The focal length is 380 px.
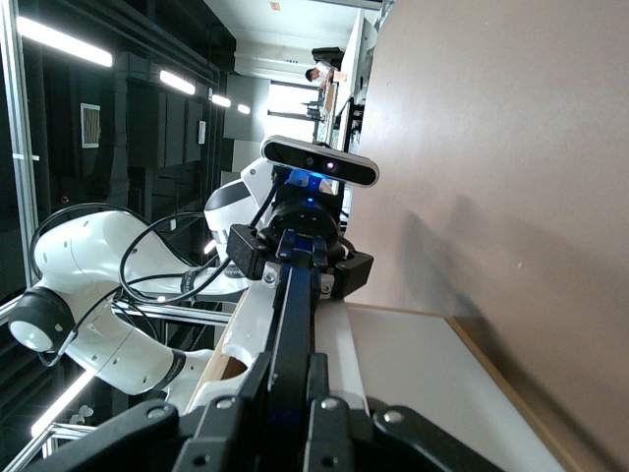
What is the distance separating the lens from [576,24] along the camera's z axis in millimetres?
250

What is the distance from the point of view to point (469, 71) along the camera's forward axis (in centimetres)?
42.3

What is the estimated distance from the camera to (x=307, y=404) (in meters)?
0.13

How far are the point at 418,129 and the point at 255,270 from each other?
0.42 meters

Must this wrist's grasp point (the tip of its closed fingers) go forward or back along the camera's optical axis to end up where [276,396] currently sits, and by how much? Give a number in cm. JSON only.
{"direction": "back", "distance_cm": 3.2}

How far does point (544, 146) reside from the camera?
0.872 ft

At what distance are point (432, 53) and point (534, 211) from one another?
1.331 feet

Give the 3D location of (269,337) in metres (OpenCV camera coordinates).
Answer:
(-0.026, 0.056, 0.212)

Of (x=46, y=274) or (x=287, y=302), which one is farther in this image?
(x=46, y=274)

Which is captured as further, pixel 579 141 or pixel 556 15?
pixel 556 15

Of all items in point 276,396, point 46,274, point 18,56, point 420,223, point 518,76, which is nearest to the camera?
point 276,396

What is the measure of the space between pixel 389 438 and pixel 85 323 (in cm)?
73.9

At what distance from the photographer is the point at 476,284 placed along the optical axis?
1.118 feet

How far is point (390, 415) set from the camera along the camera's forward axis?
11.0 cm

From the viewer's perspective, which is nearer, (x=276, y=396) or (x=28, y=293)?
(x=276, y=396)

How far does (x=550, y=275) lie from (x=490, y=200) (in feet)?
0.36

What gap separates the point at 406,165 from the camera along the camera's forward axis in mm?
645

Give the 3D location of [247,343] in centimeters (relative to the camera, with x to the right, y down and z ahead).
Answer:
(-4.1, 6.2, 22.2)

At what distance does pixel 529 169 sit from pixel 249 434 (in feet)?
0.88

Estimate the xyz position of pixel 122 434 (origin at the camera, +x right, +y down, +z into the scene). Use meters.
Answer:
(-0.053, 0.053, 0.102)

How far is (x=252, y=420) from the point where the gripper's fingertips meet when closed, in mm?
45

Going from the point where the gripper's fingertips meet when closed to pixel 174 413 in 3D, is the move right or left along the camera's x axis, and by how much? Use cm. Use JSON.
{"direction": "left", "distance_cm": 3.1}

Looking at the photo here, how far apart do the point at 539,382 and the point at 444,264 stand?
19.0 centimetres

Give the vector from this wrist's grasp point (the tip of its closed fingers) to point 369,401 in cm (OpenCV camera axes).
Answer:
(4.0, 3.2, 4.7)

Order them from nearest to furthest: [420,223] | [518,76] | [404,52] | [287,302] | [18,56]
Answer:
1. [287,302]
2. [518,76]
3. [420,223]
4. [404,52]
5. [18,56]

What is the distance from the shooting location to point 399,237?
0.63 m

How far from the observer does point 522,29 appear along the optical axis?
1.048 feet
